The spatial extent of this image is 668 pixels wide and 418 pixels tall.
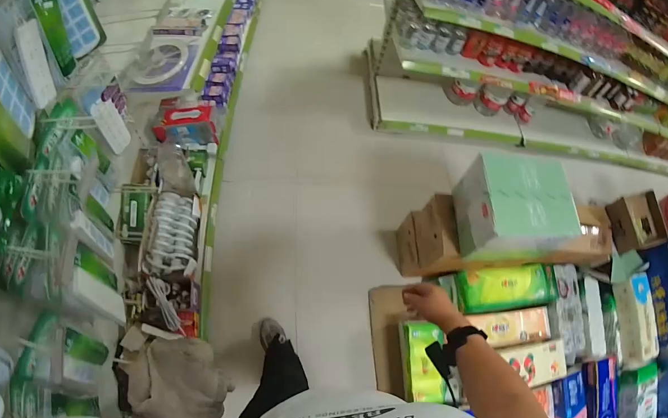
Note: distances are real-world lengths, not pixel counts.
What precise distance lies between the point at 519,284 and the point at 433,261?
0.460m

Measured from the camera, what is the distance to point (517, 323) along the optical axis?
1.299 metres

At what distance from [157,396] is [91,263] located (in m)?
0.444

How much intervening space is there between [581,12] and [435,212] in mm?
1097

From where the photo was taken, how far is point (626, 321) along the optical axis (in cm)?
116.0

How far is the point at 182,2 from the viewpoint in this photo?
1.313m

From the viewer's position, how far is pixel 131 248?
4.217ft

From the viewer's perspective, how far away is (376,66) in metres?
1.815

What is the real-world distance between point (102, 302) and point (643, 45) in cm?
234.6

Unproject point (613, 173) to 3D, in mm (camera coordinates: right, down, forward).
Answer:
(2009, -262, 1876)

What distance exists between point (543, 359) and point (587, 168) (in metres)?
1.416

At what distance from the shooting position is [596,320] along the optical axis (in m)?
1.242

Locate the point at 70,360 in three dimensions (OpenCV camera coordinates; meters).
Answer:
(-0.563, 0.311, 0.510)

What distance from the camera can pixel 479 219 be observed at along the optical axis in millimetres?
962

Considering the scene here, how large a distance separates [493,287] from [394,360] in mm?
506

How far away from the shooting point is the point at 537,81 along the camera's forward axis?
1.346m

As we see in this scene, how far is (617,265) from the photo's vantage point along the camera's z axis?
1.247 m

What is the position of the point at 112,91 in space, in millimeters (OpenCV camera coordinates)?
(-693, -358, 860)
